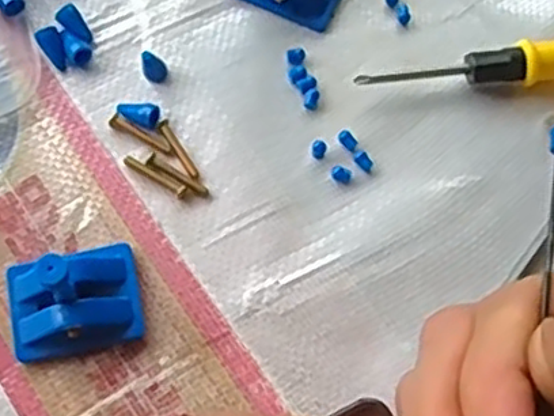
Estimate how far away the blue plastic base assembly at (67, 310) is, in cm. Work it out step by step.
Edge pixels: (8, 314), (141, 294)
Physical size ≈ 4.6 cm
Size in pixels = √((141 - 8)² + (314 - 294)²) = 134 px
Focal length ≈ 840 px
Depth = focal length × physical size / size in pixels = 840 × 4.6 / 134 = 28.8 cm
